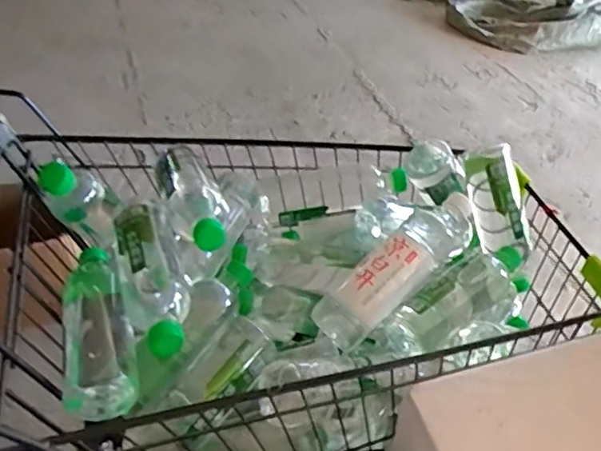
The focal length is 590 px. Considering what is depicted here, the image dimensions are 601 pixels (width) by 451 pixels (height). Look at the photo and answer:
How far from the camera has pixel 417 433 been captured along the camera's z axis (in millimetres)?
566

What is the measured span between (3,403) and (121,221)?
0.758ft

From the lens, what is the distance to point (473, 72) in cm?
258.2

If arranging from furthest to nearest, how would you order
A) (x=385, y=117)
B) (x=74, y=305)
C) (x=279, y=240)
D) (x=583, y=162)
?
(x=385, y=117)
(x=583, y=162)
(x=279, y=240)
(x=74, y=305)

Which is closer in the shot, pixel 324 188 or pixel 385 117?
pixel 324 188

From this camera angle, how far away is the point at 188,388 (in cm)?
58.8

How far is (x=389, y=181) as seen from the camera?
795mm

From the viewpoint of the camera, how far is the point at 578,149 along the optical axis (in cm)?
218.2

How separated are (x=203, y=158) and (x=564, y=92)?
2220 mm

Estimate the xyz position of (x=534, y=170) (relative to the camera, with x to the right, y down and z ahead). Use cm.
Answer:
(79.8, -18.7, 203.1)

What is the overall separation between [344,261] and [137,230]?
0.257 m

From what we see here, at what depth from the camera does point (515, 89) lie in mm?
2506

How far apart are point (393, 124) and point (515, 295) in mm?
1647

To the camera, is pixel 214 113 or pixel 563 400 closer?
pixel 563 400

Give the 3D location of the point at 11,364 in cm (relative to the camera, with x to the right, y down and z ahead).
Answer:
(-24.5, 11.8, 50.5)

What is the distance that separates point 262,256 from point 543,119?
1.940 metres

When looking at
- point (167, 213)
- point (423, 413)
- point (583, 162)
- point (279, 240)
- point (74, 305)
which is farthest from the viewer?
point (583, 162)

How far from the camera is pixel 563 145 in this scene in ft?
7.218

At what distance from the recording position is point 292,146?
0.788 meters

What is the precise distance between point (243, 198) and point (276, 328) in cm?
17.5

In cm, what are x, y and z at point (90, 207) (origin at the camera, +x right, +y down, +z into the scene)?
(-23.8, -2.0, 67.4)

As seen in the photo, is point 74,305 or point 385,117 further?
point 385,117

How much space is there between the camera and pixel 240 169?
2.574ft
